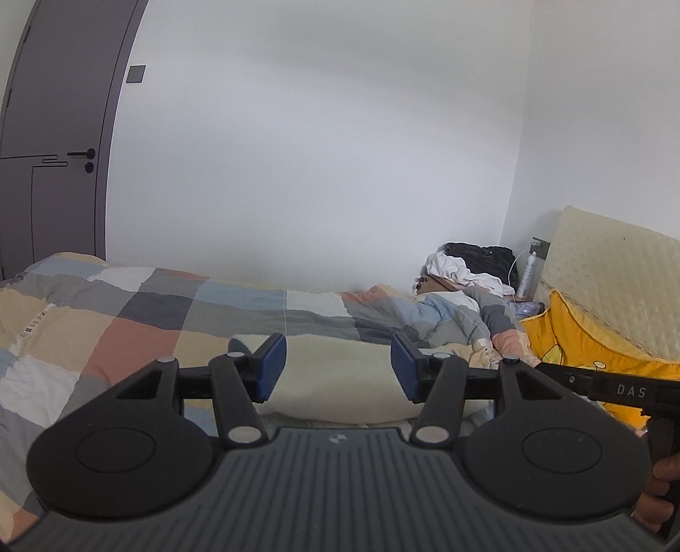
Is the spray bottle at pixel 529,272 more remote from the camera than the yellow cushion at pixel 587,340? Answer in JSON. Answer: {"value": true}
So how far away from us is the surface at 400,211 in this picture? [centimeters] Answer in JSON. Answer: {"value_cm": 148.7}
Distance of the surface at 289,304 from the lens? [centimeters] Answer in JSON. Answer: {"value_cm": 92.4}
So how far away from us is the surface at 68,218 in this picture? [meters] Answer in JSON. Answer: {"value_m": 1.153}
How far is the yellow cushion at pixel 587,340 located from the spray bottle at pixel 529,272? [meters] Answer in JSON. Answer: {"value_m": 0.584}
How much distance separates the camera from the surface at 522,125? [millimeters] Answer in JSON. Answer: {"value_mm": 1444}
